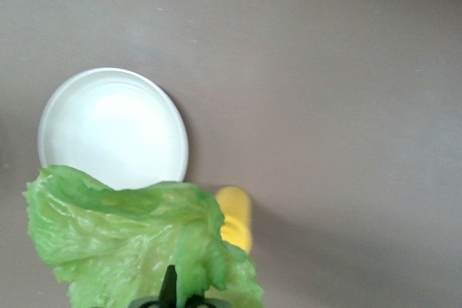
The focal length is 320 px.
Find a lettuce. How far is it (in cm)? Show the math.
Position in the image: (108, 242)
Endpoints: (30, 235), (251, 260)
Apparent size = √((251 − 30)² + (260 − 235)²) = 222 px
Physical size ≈ 12.0 cm
Depth = focal length × physical size / apparent size = 320 × 12.0 / 222 = 17.3 cm
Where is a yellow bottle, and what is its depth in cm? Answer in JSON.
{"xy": [233, 198], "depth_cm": 36.3}
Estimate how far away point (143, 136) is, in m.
0.418
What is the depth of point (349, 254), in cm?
40.3
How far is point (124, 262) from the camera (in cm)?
17.1
